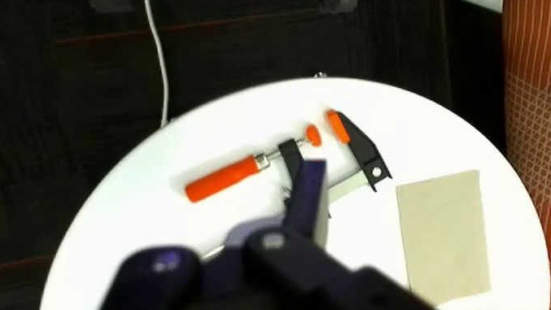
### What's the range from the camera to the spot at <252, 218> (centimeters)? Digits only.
67.5

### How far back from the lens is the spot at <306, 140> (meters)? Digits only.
0.652

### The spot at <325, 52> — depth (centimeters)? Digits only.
138.6

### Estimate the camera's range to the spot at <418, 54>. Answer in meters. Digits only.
1.411

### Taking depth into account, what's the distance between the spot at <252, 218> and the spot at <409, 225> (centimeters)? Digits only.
19.1

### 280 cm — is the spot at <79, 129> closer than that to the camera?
Yes.

